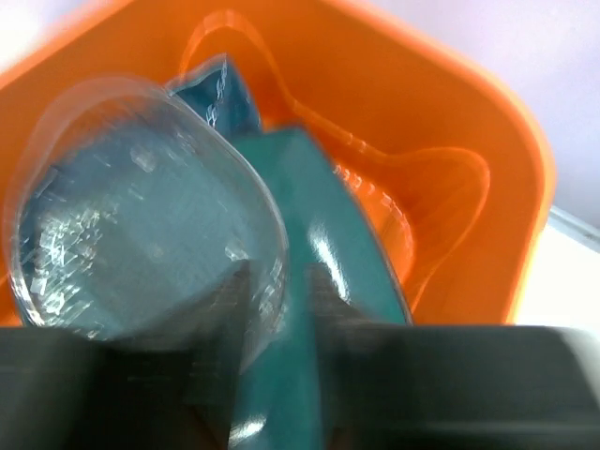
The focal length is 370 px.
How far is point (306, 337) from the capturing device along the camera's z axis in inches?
7.18

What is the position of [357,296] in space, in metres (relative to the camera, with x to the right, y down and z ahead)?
(0.018, 0.019, 0.103)

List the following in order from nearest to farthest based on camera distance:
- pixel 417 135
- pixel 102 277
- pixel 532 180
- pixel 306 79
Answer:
pixel 102 277, pixel 532 180, pixel 417 135, pixel 306 79

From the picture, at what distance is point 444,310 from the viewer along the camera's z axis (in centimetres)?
22.3

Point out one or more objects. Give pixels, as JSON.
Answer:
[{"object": "clear plate", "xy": [141, 206]}]

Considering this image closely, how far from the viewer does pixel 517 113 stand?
217mm

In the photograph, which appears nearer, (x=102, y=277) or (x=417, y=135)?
(x=102, y=277)

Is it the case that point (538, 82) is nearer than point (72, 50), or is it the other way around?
point (72, 50)

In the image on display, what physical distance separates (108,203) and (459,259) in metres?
0.218

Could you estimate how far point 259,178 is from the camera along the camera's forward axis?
0.208 m

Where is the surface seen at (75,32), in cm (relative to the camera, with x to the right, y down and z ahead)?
(-12.6, -11.4, 21.1)

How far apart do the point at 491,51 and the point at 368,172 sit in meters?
0.168

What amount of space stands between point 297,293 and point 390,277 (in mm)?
51

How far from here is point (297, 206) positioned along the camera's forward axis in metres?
0.206

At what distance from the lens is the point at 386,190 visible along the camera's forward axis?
1.133ft

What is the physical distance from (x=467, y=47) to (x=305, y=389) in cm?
35.4

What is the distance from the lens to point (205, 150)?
20.4cm

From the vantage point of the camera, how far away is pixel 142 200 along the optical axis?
19.4 centimetres
